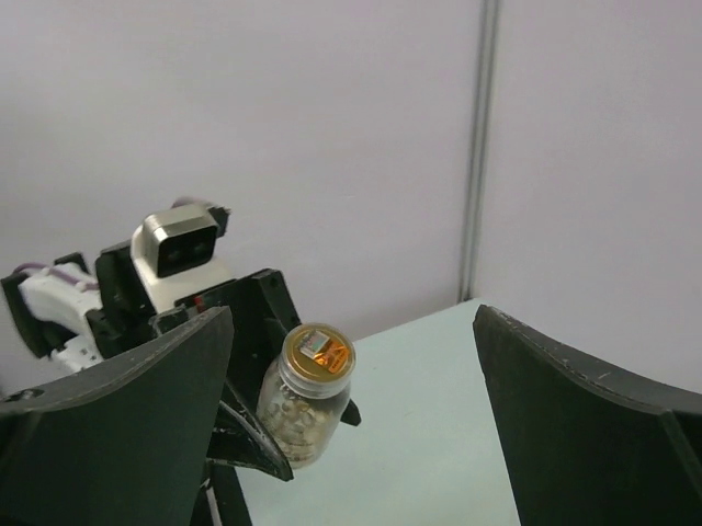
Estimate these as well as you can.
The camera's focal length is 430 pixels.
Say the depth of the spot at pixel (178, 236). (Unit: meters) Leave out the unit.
0.270
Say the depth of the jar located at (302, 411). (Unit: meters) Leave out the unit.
0.230
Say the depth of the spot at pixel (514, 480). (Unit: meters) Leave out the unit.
0.114
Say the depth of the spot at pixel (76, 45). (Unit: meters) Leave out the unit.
0.591
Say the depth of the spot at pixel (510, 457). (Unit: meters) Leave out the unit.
0.117
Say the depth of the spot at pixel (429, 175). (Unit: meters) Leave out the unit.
0.966
